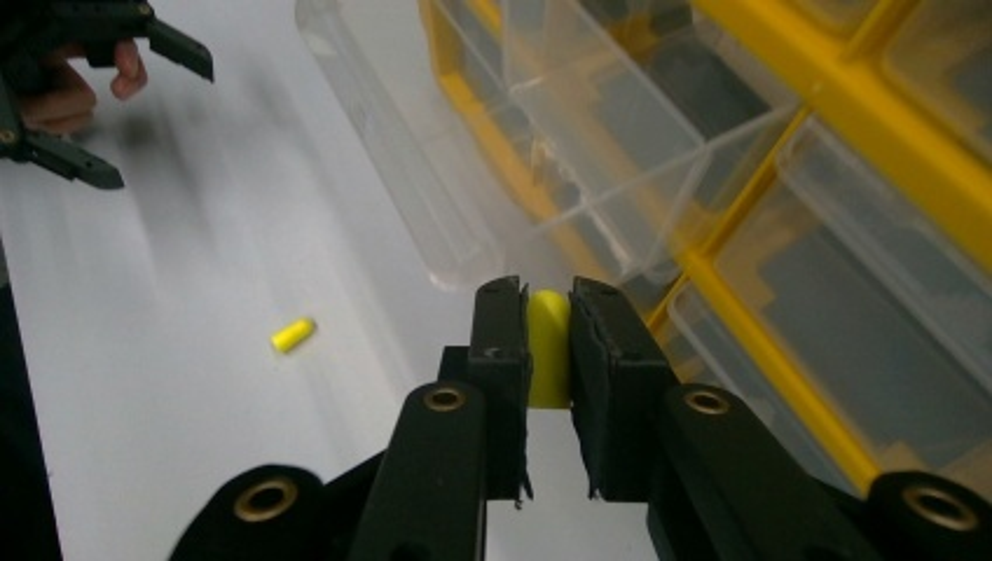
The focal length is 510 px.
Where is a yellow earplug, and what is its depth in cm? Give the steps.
Position in the image: (546, 347)
Opposite edges: (548, 291), (548, 407)
Apparent span = 407 − 291 = 116 px
Physical span ≈ 2.1 cm
Distance from the camera = focal length × physical span ÷ apparent span = 510 × 2.1 ÷ 116 = 9.2 cm
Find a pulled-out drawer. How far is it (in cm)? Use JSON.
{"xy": [469, 150], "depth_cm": 38.1}
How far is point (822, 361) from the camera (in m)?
0.17
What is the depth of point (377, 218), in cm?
35.7
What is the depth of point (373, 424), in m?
0.29
